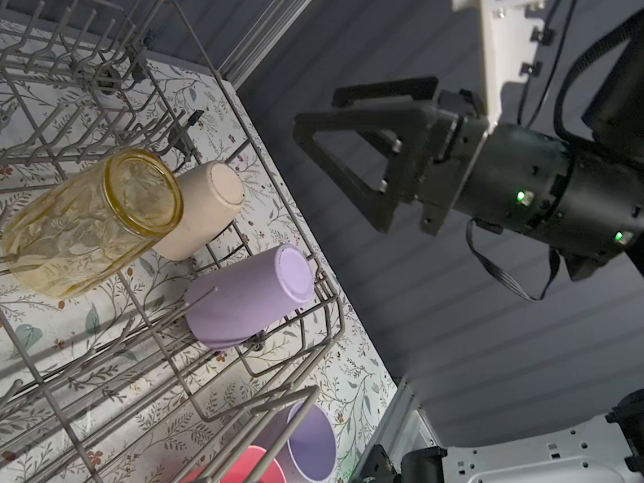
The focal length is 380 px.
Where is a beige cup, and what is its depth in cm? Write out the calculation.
Location: (213, 192)
Edge pixels: (158, 253), (231, 168)
Size in pixels = sqrt((231 - 158)**2 + (253 - 168)**2) = 112 px
Real size ~ 12.0 cm
Distance from the camera = focal length * real size / size in pixels = 380 * 12.0 / 112 = 40.7 cm
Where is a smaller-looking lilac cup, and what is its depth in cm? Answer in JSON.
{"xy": [311, 438], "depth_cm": 42.5}
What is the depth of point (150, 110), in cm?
58.1
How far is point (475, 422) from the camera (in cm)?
78.4
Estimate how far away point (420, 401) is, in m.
0.829
